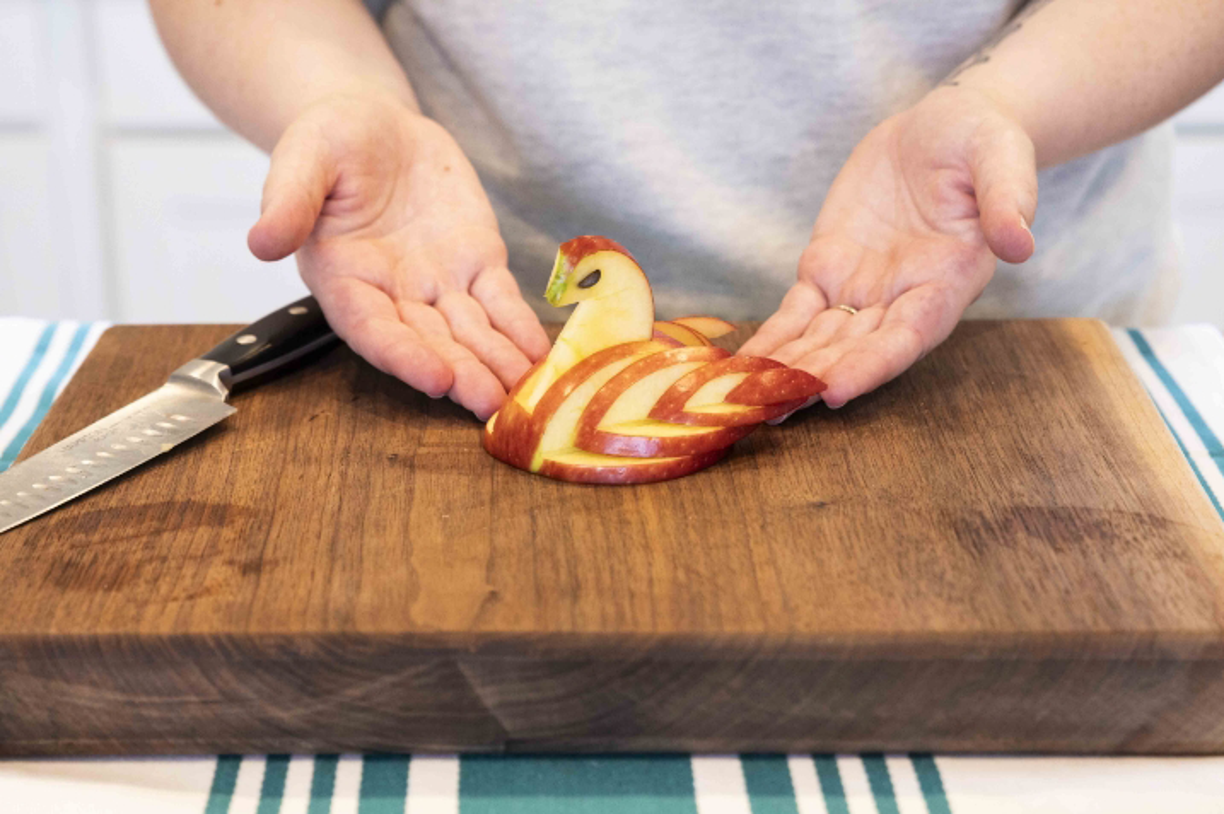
| the layered apple wedge @ (634, 383) measured width | 90 mm |
